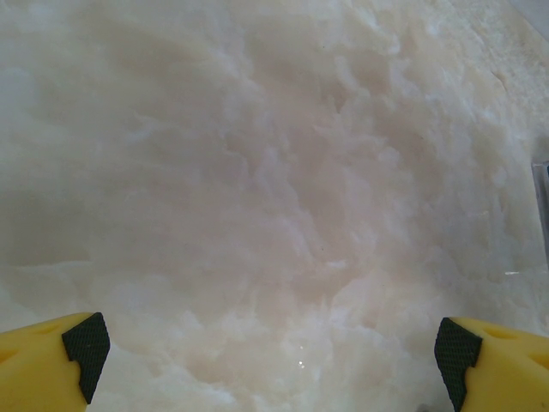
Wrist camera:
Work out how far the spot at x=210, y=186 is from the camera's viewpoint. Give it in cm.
15.7
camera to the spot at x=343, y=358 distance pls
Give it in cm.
17.6
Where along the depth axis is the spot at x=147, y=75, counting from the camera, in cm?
15.3
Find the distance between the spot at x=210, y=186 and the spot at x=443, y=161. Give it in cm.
18.5
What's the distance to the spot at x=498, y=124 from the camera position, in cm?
30.1
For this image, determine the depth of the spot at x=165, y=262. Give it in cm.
14.2
